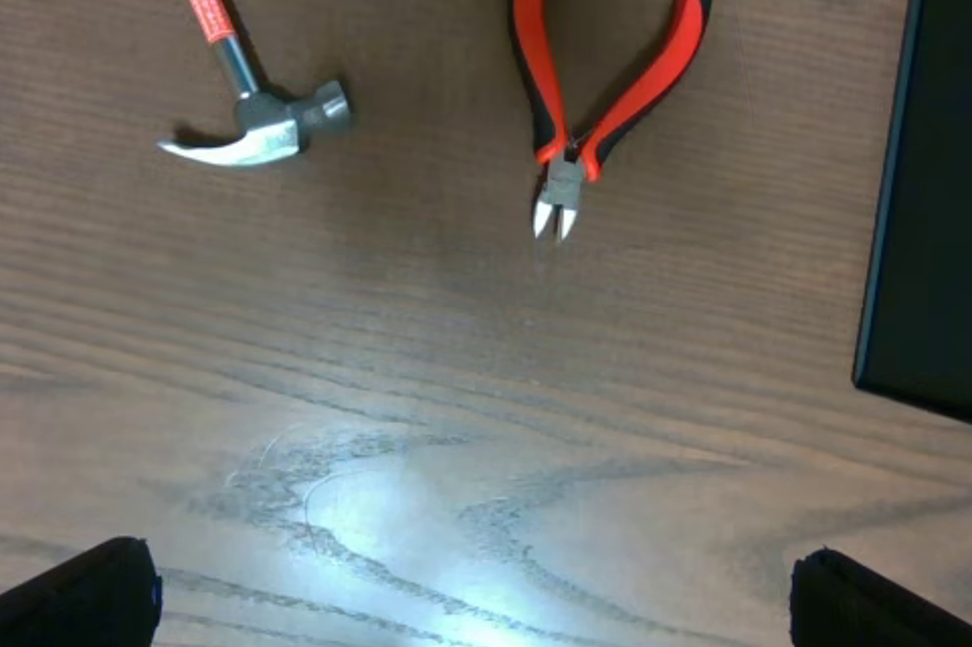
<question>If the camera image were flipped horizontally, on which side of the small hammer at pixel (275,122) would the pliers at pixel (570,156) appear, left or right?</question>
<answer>left</answer>
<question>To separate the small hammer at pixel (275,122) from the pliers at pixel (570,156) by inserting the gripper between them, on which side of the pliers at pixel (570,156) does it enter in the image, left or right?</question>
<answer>left</answer>
